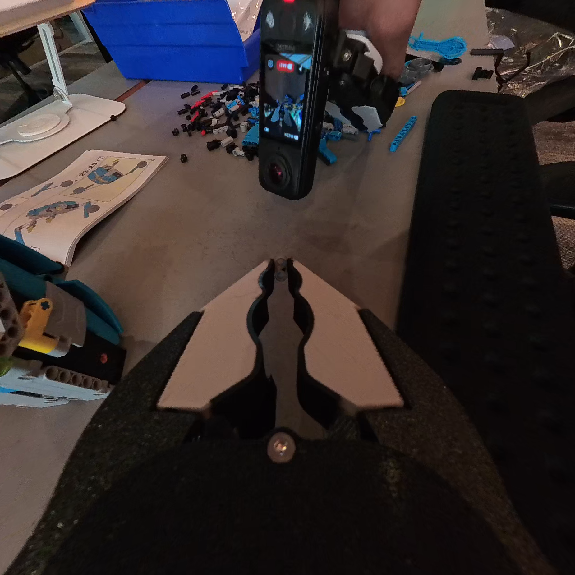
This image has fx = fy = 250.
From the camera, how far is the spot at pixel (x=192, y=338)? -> 82 millimeters.
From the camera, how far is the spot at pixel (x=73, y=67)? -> 2465 millimeters.
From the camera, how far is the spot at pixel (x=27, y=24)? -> 285 millimeters.
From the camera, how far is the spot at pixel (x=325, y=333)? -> 85 millimeters.
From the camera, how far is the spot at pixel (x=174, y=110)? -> 399 millimeters.
